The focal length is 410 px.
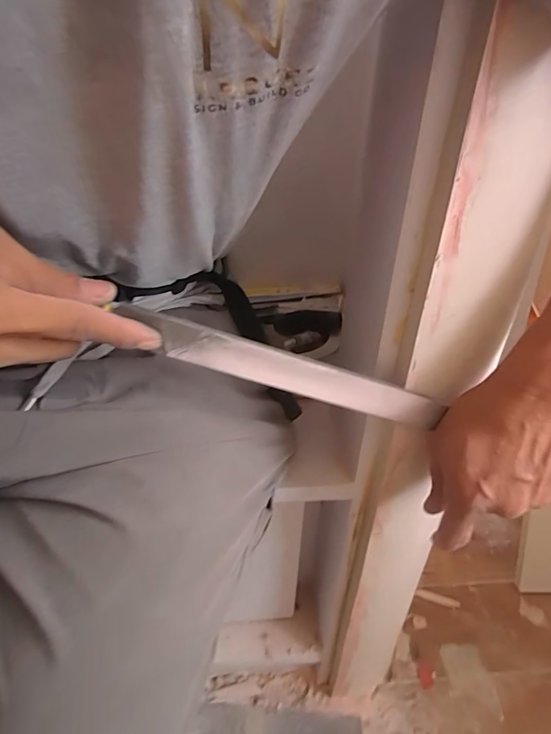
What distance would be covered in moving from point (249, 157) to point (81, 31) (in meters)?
0.10

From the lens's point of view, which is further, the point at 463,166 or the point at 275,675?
the point at 275,675

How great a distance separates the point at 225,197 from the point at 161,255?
0.07m

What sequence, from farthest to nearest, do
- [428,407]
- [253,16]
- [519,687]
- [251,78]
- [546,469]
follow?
1. [519,687]
2. [428,407]
3. [546,469]
4. [251,78]
5. [253,16]

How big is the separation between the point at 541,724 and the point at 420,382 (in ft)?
2.02

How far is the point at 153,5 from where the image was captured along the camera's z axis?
151mm

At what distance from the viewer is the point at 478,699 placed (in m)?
0.60

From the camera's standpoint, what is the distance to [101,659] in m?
0.21

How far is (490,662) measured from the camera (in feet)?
2.13

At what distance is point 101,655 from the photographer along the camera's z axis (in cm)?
21.5

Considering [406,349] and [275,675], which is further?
[275,675]

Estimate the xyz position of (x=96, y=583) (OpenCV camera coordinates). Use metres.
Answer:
(-0.103, 0.124, 0.232)

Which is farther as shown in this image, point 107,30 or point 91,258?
point 91,258

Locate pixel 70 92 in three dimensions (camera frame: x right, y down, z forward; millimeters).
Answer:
(-95, -128, 189)

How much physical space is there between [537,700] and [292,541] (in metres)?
0.47

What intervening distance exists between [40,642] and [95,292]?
19.5cm

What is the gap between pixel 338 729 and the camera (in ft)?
1.87

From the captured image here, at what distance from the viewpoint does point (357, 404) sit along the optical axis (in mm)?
321

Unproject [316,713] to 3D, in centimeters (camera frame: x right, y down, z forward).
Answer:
(5.9, 50.0, 58.3)

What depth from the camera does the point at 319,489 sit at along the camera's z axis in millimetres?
420

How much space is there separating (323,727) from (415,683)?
0.16m

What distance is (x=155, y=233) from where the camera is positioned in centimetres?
27.5

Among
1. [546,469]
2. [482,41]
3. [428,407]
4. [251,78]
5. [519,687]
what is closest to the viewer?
[251,78]
